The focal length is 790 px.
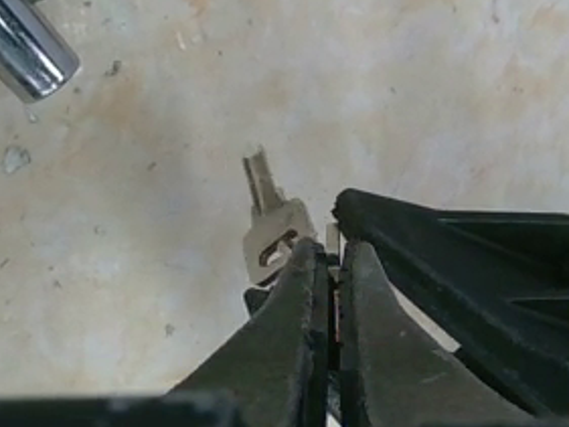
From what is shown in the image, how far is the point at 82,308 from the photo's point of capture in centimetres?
28.3

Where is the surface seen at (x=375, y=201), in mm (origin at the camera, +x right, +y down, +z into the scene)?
(19, -3, 168)

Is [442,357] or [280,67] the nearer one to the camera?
[442,357]

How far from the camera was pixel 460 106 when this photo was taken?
1.220 feet

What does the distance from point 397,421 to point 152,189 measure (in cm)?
22.3

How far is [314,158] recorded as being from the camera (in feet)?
1.074

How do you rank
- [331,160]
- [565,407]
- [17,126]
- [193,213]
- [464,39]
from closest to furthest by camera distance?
1. [565,407]
2. [17,126]
3. [193,213]
4. [331,160]
5. [464,39]

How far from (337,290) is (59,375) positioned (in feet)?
0.617

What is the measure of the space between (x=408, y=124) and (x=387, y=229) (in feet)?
0.664

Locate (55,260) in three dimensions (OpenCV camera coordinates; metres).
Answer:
(-0.076, 0.015, 0.272)

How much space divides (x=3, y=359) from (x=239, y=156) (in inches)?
4.28

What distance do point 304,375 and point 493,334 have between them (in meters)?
0.078

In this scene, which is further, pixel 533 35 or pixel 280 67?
pixel 533 35

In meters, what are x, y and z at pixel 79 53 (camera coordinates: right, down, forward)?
(-0.066, -0.052, 0.258)

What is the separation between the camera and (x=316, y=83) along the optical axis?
0.318 metres

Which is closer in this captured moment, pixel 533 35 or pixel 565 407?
pixel 565 407

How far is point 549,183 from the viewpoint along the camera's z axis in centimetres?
43.1

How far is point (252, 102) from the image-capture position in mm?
302

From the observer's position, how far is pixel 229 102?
0.297 m

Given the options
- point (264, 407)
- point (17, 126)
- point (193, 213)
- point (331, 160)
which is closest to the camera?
point (264, 407)

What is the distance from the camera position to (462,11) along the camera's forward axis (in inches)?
14.05

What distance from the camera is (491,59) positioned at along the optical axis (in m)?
0.377

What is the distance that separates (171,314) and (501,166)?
0.193 metres
